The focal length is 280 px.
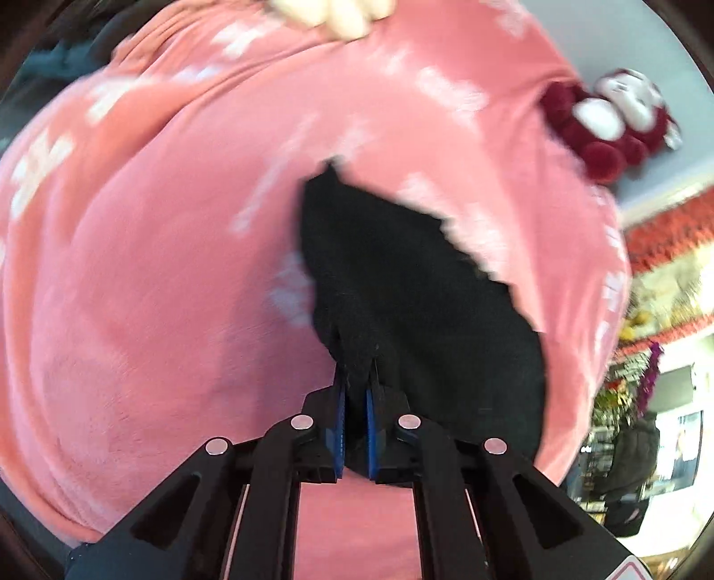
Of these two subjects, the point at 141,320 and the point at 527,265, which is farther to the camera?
the point at 527,265

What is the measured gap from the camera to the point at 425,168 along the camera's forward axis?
33.9cm

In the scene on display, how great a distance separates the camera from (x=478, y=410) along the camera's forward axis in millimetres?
240

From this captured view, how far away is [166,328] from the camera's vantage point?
0.155 m

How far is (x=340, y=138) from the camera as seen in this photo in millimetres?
280

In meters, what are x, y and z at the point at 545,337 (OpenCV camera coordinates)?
(0.405, 0.081, 0.493)

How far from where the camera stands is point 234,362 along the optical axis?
0.559 ft

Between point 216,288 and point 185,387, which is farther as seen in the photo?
point 216,288

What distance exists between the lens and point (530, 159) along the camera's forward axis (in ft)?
2.033

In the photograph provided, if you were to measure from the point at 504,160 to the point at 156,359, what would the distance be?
2.674ft

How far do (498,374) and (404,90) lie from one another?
1.782 ft

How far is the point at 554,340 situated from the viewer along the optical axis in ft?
1.607

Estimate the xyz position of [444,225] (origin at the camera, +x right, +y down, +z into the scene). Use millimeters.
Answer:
(100, -86, 301)

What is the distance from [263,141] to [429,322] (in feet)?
0.775

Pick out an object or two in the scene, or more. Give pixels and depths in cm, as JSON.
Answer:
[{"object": "pink fleece blanket", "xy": [156, 290], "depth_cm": 15.8}, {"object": "folded black garment", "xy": [415, 304], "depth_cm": 22.2}]

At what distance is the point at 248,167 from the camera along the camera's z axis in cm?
21.7

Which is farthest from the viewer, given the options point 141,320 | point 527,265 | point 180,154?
point 527,265

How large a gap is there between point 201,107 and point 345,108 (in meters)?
0.190
